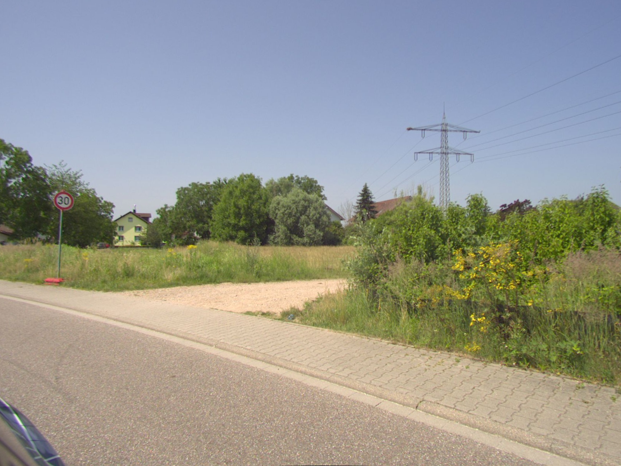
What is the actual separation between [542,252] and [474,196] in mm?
1402

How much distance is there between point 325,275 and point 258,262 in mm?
3152

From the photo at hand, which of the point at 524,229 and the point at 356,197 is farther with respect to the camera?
the point at 356,197

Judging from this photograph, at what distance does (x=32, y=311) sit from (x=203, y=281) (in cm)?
427

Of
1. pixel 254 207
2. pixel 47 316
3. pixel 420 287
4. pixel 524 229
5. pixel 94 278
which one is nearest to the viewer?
pixel 420 287

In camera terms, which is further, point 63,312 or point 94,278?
point 94,278

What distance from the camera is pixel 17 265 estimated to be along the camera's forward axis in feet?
50.0

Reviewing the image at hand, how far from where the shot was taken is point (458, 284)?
5.97m

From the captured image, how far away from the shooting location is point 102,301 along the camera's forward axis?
30.6 feet

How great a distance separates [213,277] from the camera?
12014mm

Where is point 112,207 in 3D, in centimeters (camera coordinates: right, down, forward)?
(-3792, -467, 7600)

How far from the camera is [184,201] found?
61.9 metres

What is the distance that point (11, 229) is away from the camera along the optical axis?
195ft

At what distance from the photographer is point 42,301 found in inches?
381

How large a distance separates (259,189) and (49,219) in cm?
3611

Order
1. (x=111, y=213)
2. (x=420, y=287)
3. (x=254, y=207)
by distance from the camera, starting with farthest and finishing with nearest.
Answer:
(x=111, y=213)
(x=254, y=207)
(x=420, y=287)

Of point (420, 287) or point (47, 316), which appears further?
point (47, 316)

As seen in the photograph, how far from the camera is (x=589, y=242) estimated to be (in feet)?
18.1

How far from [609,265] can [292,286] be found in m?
9.24

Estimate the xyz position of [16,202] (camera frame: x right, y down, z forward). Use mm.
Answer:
(-46874, -4791, 64012)

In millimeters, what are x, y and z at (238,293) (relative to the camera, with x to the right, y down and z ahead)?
(-1818, 1499, 9982)

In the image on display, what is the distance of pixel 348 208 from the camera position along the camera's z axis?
229 feet

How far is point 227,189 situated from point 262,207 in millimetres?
6035
